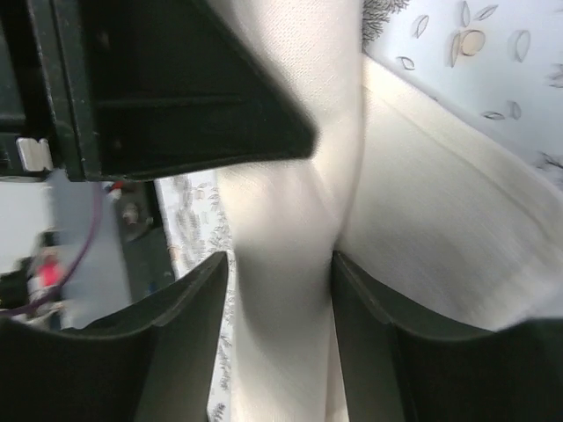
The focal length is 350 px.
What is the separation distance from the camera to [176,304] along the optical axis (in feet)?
0.287

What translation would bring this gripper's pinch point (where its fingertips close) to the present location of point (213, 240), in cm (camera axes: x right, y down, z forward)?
(-4.4, -0.2, 8.2)

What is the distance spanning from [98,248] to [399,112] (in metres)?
0.446

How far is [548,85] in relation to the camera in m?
0.093

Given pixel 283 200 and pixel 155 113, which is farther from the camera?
pixel 283 200

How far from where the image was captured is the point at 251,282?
14.0 cm

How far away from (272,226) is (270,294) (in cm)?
2.7

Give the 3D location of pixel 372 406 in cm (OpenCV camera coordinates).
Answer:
(2.1, 4.5, 8.0)

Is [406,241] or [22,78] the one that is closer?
[22,78]

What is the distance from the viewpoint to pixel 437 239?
4.67 inches

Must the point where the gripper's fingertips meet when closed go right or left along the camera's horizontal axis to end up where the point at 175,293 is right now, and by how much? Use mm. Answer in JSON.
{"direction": "left", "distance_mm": 28}

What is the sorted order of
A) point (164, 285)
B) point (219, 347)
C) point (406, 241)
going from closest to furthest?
point (406, 241)
point (219, 347)
point (164, 285)

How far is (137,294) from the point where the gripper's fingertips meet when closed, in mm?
261

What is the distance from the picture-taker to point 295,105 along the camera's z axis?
12.8cm

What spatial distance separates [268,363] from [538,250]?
10.3 cm

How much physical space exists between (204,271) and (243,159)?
4.3cm

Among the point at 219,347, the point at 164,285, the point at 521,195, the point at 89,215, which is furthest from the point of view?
the point at 89,215

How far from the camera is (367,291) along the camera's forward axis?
9.7cm

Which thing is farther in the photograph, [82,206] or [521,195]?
[82,206]

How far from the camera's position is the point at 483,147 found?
4.17 inches

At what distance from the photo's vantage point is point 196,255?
0.250 meters

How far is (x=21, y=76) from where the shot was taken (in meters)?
0.089

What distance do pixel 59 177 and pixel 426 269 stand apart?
68.7 centimetres

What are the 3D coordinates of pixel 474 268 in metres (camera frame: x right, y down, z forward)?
(0.062, 0.017, 0.110)

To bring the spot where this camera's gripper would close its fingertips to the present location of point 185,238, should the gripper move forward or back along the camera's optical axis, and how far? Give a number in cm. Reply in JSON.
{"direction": "forward", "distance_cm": 11.4}

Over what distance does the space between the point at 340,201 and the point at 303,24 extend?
6.6 cm

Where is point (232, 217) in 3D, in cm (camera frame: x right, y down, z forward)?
(-2.0, 0.1, 14.4)
